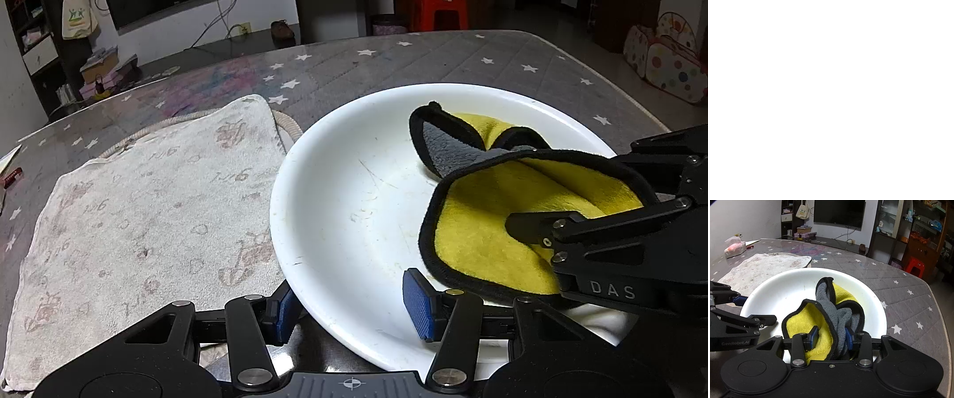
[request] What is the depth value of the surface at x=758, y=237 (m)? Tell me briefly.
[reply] I'd say 1.658 metres.
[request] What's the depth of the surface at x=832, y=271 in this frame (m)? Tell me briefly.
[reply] 0.239 metres.
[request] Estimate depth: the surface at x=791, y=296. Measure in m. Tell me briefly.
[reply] 0.222 metres or so.
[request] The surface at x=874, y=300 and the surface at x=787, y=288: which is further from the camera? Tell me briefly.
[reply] The surface at x=787, y=288 sits farther back.
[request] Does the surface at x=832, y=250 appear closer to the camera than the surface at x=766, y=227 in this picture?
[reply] yes
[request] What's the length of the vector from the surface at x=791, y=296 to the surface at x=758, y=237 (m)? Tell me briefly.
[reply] roughly 2.360 metres
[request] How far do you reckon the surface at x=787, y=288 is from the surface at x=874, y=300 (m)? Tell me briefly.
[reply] About 0.170 metres.
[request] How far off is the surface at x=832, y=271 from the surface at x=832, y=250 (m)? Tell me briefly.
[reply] That's roughly 0.286 metres.
